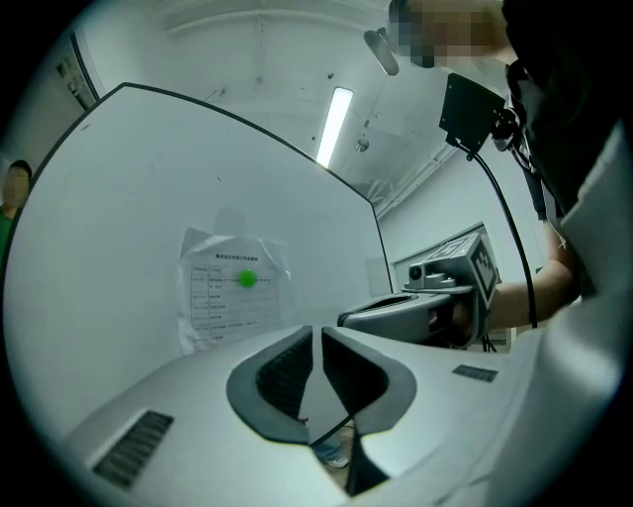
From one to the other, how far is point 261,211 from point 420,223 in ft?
10.07

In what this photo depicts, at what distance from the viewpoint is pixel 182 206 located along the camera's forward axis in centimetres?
20.1

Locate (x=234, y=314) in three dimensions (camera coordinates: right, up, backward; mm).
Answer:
(-133, -103, -218)

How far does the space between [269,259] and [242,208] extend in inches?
4.75

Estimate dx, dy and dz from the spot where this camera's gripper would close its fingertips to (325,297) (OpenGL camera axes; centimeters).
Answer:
(1.7, -6.2, -25.9)

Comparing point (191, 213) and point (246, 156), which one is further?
point (246, 156)

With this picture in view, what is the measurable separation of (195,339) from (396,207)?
12.055ft

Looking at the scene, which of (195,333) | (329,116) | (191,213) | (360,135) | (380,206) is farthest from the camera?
(380,206)

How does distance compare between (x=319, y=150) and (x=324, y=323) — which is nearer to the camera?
(x=324, y=323)

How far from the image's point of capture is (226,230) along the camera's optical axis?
250 millimetres

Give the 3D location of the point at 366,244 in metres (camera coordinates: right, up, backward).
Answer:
(0.216, 0.034, -0.619)

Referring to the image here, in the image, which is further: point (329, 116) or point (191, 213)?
point (329, 116)

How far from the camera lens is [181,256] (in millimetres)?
185

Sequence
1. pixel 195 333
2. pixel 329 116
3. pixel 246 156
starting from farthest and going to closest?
pixel 329 116, pixel 246 156, pixel 195 333

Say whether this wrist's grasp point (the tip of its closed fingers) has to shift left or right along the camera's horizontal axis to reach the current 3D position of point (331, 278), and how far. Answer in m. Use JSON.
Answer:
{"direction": "right", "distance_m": 0.036}

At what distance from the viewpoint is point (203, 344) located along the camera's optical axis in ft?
0.56

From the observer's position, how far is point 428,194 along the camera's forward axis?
225.0 centimetres

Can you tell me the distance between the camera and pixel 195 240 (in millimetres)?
206

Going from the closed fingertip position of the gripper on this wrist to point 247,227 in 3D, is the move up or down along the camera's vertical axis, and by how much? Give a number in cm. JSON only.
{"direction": "up", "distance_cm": 10.3}

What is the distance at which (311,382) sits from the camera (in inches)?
10.26

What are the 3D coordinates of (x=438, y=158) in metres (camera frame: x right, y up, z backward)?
(1.752, 1.333, -1.569)

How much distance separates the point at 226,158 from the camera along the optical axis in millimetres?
281

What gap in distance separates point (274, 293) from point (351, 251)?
32.8 cm

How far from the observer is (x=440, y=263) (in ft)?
0.48

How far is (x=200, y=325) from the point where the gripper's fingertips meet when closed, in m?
0.20

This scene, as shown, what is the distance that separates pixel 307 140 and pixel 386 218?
2.45 m

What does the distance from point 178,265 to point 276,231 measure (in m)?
0.20
